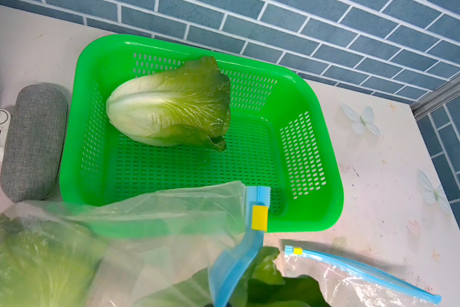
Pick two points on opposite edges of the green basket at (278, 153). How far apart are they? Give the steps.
Real size ≈ 35.9 cm
Edges: (70, 114), (333, 153)
Size in the image = √((333 − 70)² + (153 − 114)²) = 266 px
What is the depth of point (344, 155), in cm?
55.3
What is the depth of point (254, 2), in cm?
44.0
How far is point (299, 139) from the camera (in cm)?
42.4
